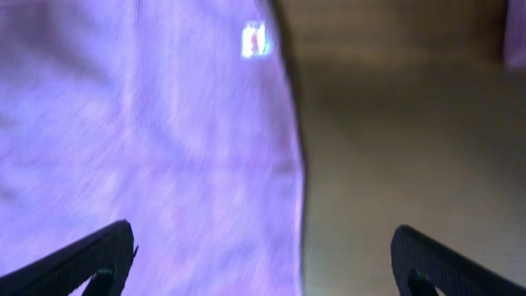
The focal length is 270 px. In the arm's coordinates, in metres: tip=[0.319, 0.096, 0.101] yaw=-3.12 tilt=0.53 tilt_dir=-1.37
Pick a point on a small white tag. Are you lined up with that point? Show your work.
Small white tag: at (256, 39)
Going straight down, the gripper lands at: (276, 205)
Offset right in the image ≈ -0.016 m
Offset up in the image ≈ 0.131 m
Image right, in the arm's axes = (cos(yaw), sin(yaw)) = (cos(-3.12), sin(-3.12)) = (-1.000, -0.022)
Image up, in the arm's axes = (-sin(yaw), cos(yaw)) = (0.022, -1.000)
Move = offset right * image right + offset up * image up = -0.016 * (-1.000, -0.022) + 0.131 * (0.022, -1.000) = (0.019, -0.131) m
Goal = tip + move = (0.319, 0.096) + (0.019, -0.131) = (0.338, -0.035) m
Distance to move = sqrt(0.019^2 + (-0.131)^2) = 0.132 m
Lined up (within 0.02 m)? 0.132 >= 0.02, so no
